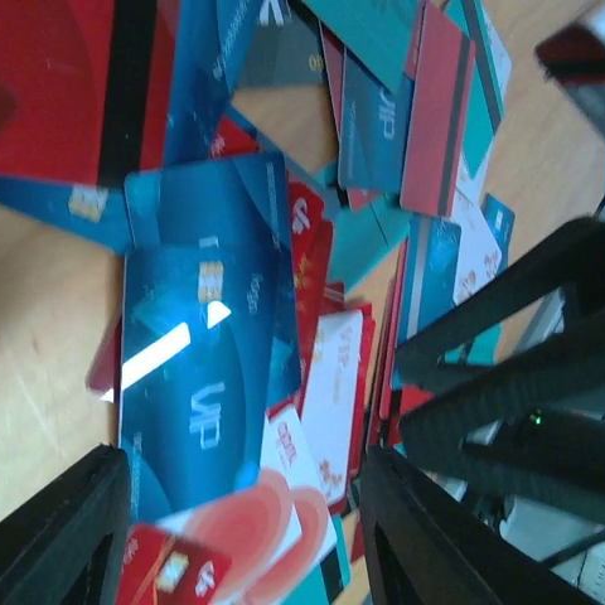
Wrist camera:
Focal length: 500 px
Which way and how far, horizontally and vertically, to line the fingers up with the red VIP card at pixel [445, 62]?
Right by 8.9 centimeters, up by 7.2 centimeters

Relative to where the hand is now, is the blue credit card at pixel [197, 303] left or right?
Left

The blue credit card at pixel [197, 303] — how far ahead of the fingertips along the approach axis?
5.7 centimeters

How far forward, along the gripper's axis, is the red VIP card at pixel [445, 62] from the tips of the jaws?
17.8 centimeters

